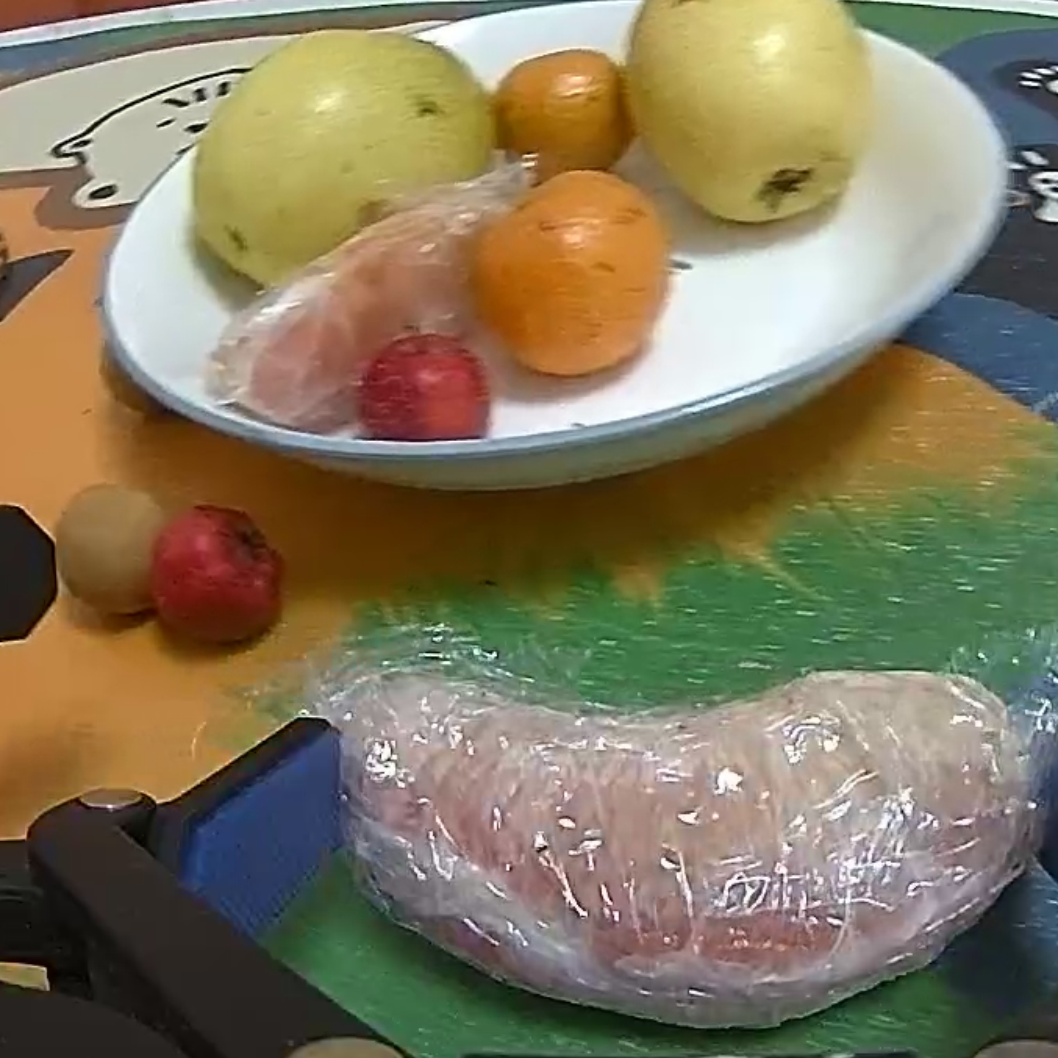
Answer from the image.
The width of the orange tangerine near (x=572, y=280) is 1.6 inches.
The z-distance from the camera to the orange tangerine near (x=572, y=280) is 8.9 inches.
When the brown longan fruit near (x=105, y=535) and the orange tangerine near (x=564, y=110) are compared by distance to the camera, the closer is the brown longan fruit.
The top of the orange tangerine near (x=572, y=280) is 1.8 inches above the tabletop.
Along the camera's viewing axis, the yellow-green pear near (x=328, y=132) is 9.6 inches out.
